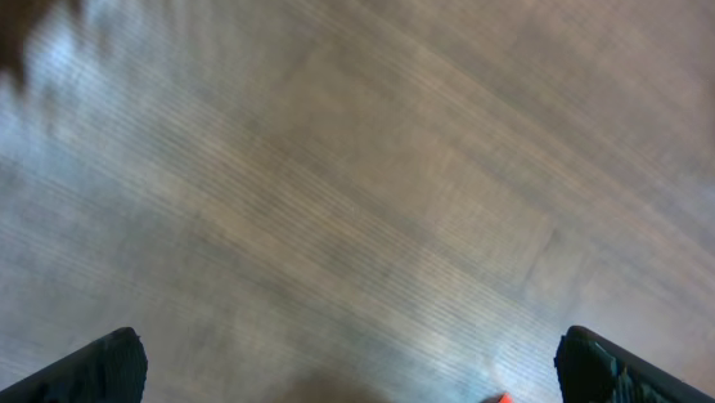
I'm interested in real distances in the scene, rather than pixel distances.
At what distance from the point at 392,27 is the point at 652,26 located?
18.3 centimetres

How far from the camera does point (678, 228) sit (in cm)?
26.8

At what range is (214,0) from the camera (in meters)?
0.18

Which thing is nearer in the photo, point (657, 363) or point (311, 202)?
point (311, 202)

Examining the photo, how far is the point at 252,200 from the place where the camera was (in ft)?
0.60

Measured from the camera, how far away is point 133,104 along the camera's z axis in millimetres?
171

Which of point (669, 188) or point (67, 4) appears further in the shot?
point (669, 188)

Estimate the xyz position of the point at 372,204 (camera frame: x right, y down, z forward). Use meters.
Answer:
(0.007, 0.001, 0.202)

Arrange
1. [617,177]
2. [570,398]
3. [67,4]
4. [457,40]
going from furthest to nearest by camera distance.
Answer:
1. [617,177]
2. [457,40]
3. [67,4]
4. [570,398]

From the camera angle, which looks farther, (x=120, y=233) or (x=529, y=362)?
(x=529, y=362)

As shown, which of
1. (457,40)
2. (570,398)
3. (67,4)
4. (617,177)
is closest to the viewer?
(570,398)

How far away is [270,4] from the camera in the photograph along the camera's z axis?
19.0 cm

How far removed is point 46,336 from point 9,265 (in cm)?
3.0

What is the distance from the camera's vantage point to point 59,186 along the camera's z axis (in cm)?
16.1

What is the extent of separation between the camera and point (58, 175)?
16.1 centimetres

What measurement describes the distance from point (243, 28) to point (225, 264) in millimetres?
105

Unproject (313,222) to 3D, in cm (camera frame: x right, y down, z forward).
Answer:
(-2.0, 0.9, 19.2)

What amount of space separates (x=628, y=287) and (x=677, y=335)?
0.05m

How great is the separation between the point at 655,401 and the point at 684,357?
0.866 ft

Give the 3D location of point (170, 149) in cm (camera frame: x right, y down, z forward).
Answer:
(-7.9, -2.2, 17.4)

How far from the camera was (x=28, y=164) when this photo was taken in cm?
15.8

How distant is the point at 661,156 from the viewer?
0.27m

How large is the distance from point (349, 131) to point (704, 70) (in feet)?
0.84
